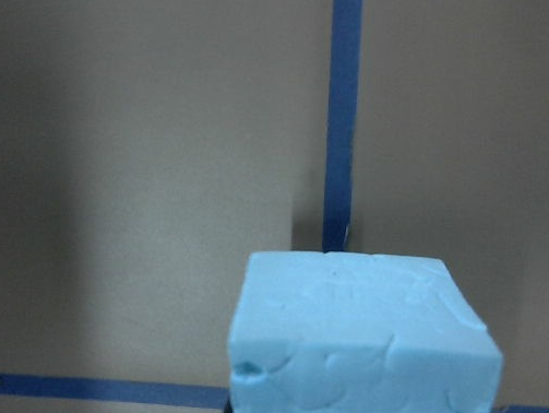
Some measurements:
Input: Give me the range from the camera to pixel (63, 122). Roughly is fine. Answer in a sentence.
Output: The range from the camera to pixel (63, 122) is 19 centimeters.
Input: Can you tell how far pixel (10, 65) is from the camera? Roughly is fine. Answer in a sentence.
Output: The camera depth at pixel (10, 65) is 19 centimeters.
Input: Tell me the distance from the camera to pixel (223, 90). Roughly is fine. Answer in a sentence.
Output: Pixel (223, 90) has a depth from the camera of 18 centimeters.
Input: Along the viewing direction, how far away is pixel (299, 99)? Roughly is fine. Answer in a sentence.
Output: The picture puts pixel (299, 99) at a depth of 18 centimeters.
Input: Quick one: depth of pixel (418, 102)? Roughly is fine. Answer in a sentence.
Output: Pixel (418, 102) is at a depth of 18 centimeters.
